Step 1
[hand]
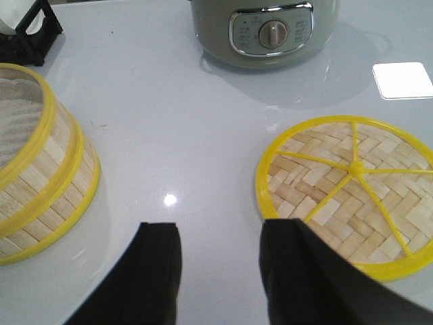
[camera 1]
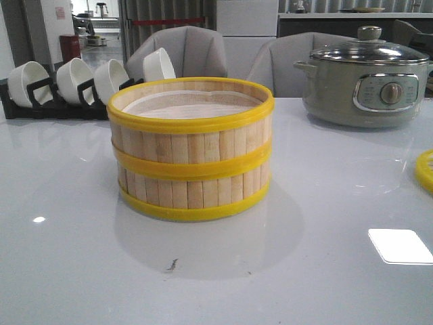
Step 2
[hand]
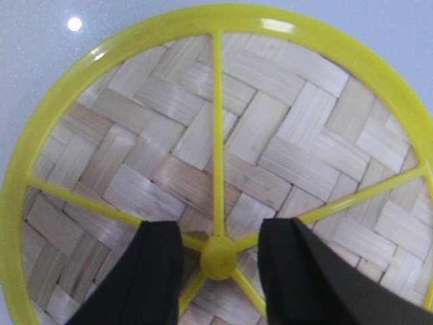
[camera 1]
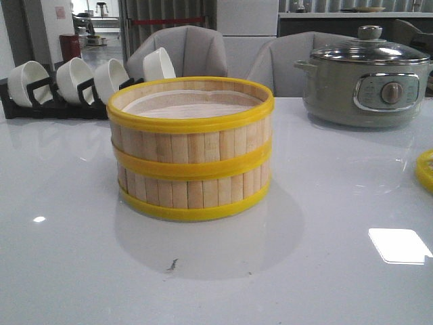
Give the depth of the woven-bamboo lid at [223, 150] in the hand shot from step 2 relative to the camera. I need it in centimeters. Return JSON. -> {"value_cm": 14.1}
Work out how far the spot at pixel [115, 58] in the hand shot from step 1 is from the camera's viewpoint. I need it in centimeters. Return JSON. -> {"value_cm": 62.9}
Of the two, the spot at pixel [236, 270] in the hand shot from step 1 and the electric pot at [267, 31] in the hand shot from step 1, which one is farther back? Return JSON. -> {"value": "electric pot at [267, 31] in the hand shot from step 1"}
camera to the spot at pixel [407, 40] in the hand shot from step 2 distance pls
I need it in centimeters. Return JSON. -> {"value_cm": 17.2}
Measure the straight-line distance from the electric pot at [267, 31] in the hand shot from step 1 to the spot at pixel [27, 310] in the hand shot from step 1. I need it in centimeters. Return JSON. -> {"value_cm": 45.4}
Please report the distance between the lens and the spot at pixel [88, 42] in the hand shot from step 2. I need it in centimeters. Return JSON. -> {"value_cm": 18.0}
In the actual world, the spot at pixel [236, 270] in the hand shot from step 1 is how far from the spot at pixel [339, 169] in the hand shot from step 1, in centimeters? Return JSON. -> {"value_cm": 16.4}
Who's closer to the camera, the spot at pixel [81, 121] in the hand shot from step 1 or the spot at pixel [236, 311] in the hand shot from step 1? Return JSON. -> {"value": "spot at pixel [236, 311] in the hand shot from step 1"}
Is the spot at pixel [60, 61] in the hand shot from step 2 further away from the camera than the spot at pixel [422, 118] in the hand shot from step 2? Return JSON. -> {"value": true}
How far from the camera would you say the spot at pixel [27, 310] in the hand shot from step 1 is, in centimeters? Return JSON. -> {"value_cm": 36.2}
